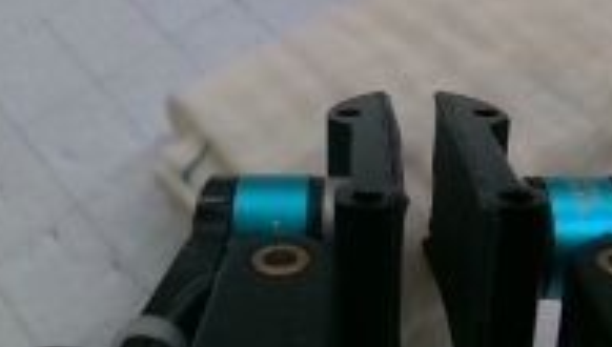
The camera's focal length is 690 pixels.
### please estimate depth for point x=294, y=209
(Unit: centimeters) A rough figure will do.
8 cm or so.

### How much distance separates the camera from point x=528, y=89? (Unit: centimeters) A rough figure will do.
I'd say 14 cm.

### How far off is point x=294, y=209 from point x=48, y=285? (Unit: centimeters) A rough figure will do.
7 cm

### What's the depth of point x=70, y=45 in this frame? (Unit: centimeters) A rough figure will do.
16 cm.

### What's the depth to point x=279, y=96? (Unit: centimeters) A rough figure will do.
It's 14 cm away.

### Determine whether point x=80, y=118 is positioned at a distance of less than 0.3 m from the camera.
yes

